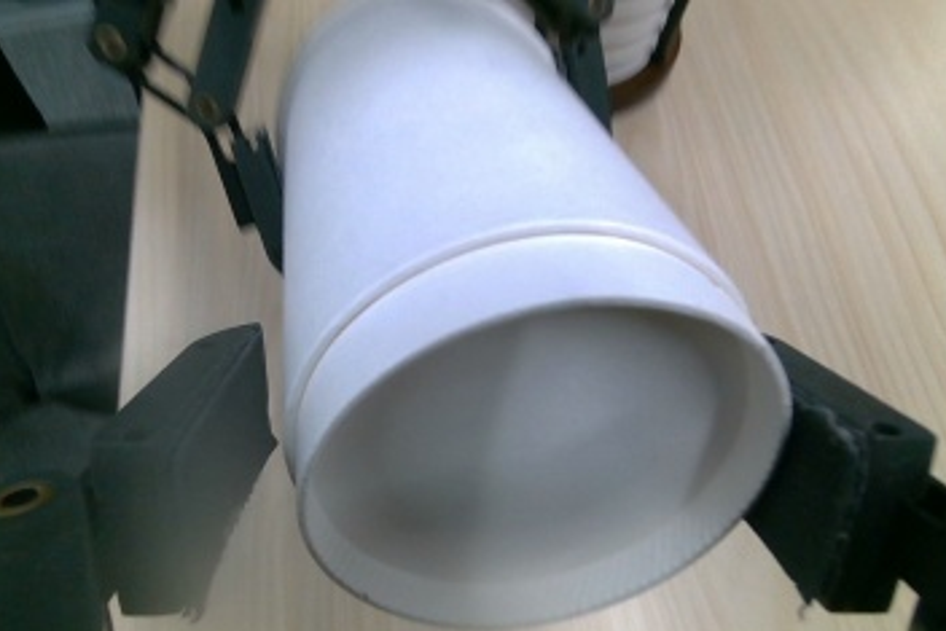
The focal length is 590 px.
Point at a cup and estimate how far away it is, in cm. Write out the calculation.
Position in the image: (530, 444)
Edge pixels: (282, 316), (745, 305)
Span in the image = sqrt((745 - 282)^2 + (316 - 305)^2) = 463 px
Physical span ≈ 5.7 cm
Distance = focal length * physical span / span in the image = 590 * 5.7 / 463 = 7.3 cm
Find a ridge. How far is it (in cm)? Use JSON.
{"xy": [503, 234], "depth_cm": 6.4}
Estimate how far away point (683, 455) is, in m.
0.081
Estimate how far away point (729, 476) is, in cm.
8.1
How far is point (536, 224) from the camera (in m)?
0.065
